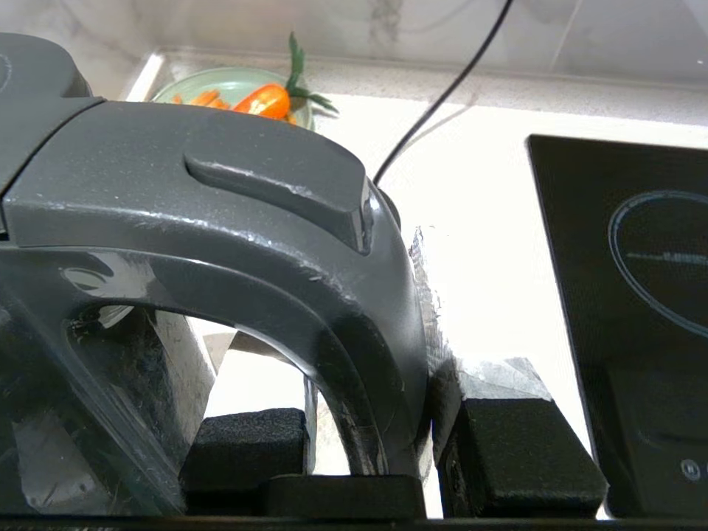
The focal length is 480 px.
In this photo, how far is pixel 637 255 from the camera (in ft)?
1.65

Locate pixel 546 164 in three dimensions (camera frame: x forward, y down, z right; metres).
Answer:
(0.574, -0.117, 0.222)

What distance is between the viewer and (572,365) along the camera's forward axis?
428mm

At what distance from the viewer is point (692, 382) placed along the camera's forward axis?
1.387 ft

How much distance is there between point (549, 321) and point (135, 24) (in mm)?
563

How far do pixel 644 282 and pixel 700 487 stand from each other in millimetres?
187

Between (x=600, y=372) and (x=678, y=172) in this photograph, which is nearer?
(x=600, y=372)

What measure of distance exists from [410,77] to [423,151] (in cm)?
10.3

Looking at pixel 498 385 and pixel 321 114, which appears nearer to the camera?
pixel 498 385

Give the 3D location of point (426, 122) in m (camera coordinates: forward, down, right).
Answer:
(0.614, -0.179, 0.090)

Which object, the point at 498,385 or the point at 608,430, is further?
the point at 608,430

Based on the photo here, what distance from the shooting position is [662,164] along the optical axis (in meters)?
0.59

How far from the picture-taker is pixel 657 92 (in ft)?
2.02

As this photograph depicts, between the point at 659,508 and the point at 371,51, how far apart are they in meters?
0.54

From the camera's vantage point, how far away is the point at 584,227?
520 millimetres

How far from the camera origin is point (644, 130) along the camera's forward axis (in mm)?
627

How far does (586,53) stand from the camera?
22.95 inches

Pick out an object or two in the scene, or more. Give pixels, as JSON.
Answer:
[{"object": "electric kettle", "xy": [179, 222]}]
